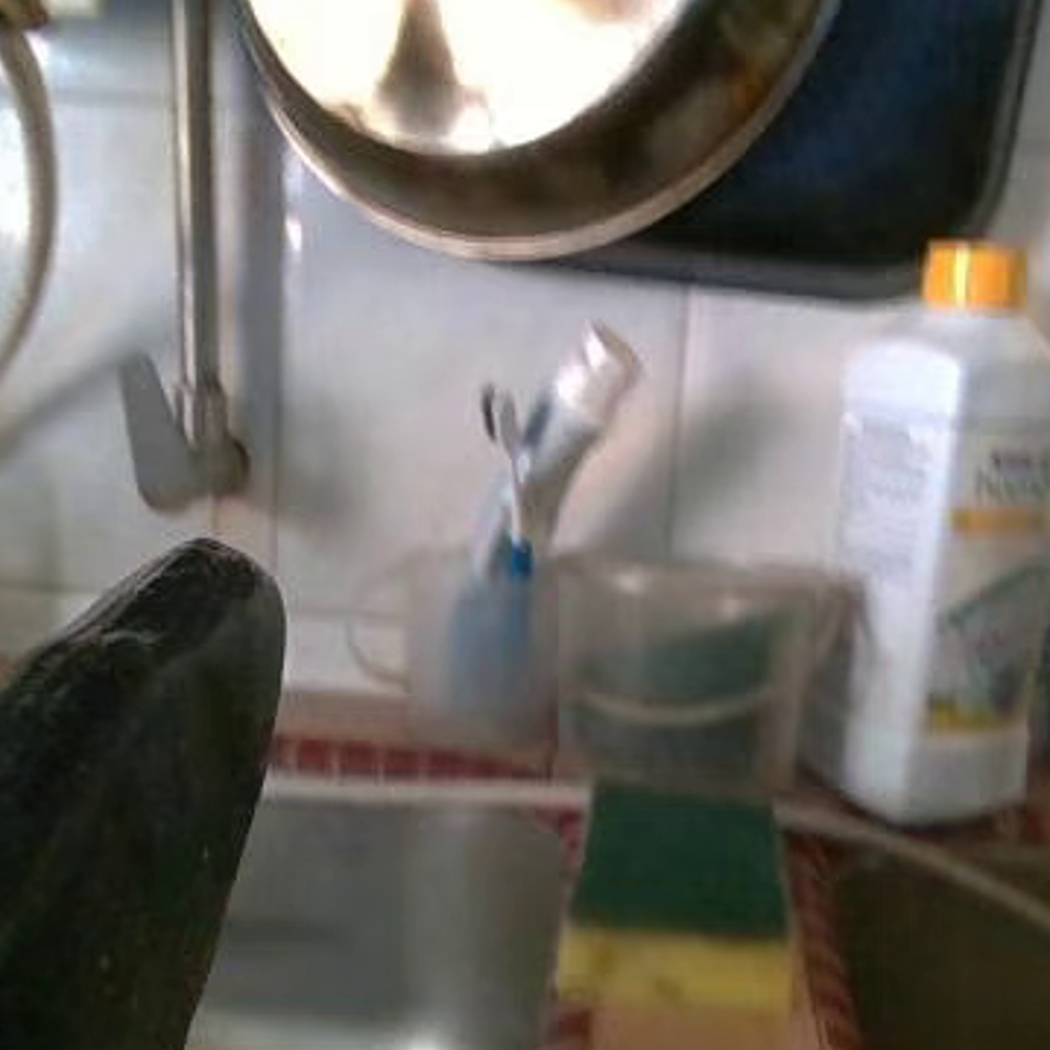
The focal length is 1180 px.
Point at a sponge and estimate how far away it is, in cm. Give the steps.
Pixel: (680, 919)
Edge pixels: (573, 890), (789, 910)
Apparent span = √((789 − 573)² + (910 − 890)²) = 217 px
Physical span ≈ 6.6 cm
Distance = focal length × physical span ÷ apparent span = 1180 × 6.6 ÷ 217 = 35.9 cm
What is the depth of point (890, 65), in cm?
46.2
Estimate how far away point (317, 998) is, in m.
0.525
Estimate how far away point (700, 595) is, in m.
0.441
